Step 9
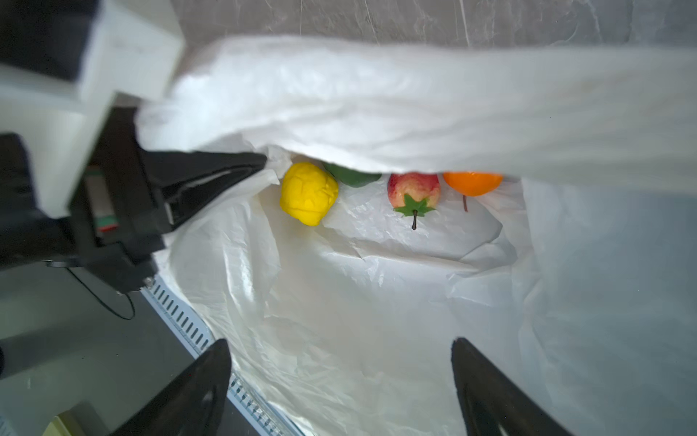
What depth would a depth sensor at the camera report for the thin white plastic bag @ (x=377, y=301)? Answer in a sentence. Along the camera's viewing axis, the thin white plastic bag @ (x=377, y=301) is 12.0 in out.
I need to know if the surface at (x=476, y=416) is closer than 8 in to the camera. yes
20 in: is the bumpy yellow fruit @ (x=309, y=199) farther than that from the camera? no
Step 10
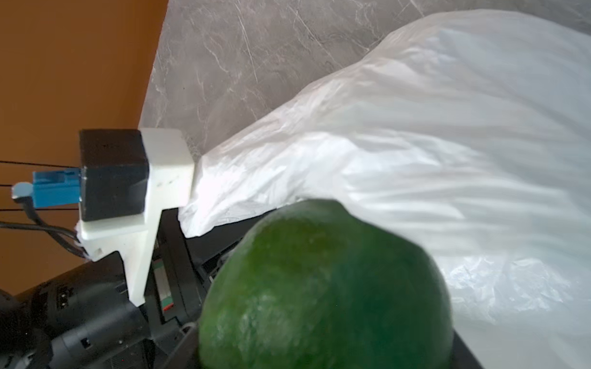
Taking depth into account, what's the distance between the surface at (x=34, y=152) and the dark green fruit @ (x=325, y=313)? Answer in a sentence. The estimated distance from the dark green fruit @ (x=325, y=313) to the surface at (x=34, y=152) is 26.5 in.
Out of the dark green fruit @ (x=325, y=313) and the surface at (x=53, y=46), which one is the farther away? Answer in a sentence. In terms of distance to the camera, between the dark green fruit @ (x=325, y=313) and the surface at (x=53, y=46) the larger belongs to the surface at (x=53, y=46).
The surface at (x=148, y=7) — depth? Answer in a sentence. The range from the camera to the surface at (x=148, y=7) is 24.4 in.
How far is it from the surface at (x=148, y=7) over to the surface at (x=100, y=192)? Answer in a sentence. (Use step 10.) Between the surface at (x=148, y=7) and the surface at (x=100, y=192), the distance is 23.4 in.
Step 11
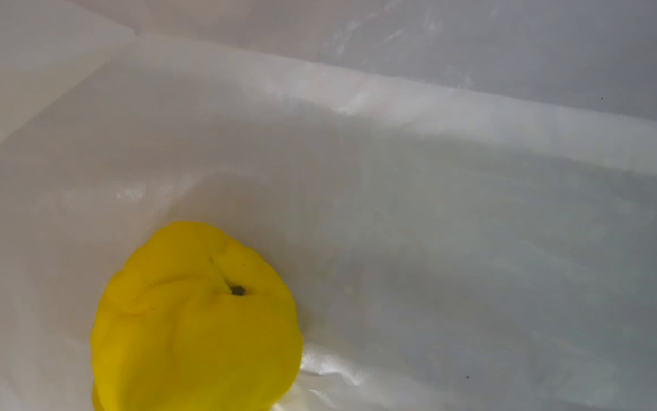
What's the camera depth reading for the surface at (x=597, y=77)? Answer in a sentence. The range from the camera to the surface at (x=597, y=77) is 5.1 in.
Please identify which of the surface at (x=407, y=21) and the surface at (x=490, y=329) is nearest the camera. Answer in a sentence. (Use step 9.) From the camera's viewpoint, the closer of the surface at (x=407, y=21) and the surface at (x=490, y=329) is the surface at (x=490, y=329).
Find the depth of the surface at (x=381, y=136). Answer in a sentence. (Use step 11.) From where the picture was taken, the surface at (x=381, y=136) is about 5.7 in away.
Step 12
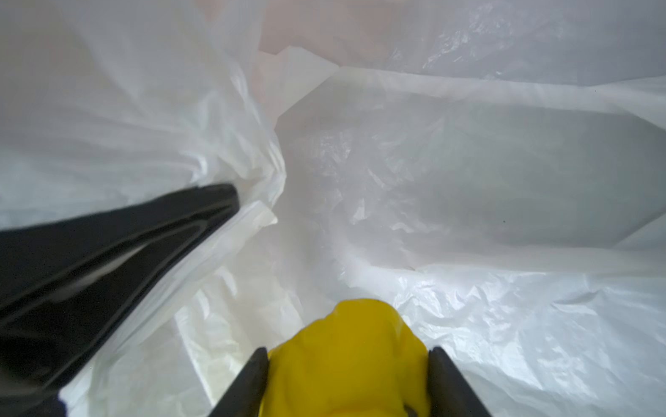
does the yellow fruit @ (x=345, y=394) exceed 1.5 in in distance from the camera yes
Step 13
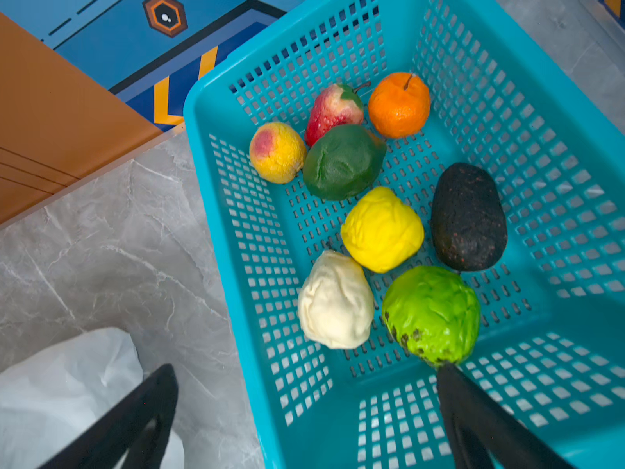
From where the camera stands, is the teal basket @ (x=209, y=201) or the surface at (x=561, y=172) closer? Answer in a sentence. In the comparison between the teal basket @ (x=209, y=201) and the surface at (x=561, y=172), the closer to the camera is the surface at (x=561, y=172).
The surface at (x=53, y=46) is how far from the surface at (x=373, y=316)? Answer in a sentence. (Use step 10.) The distance of the surface at (x=373, y=316) from the surface at (x=53, y=46) is about 26.5 in.
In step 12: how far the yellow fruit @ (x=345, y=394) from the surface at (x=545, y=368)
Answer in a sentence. Going straight from the yellow fruit @ (x=345, y=394) to the surface at (x=545, y=368) covers 6.8 in.
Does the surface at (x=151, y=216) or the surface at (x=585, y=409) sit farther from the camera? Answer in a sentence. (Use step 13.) Out of the surface at (x=151, y=216) and the surface at (x=585, y=409), the one further from the camera is the surface at (x=151, y=216).
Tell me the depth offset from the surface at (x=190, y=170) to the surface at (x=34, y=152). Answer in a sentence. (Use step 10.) The distance from the camera to the surface at (x=34, y=152) exceeds that to the surface at (x=190, y=170) by 16.0 in.
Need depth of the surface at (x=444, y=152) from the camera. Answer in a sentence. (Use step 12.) The camera sees the surface at (x=444, y=152) at a depth of 7.9 in.
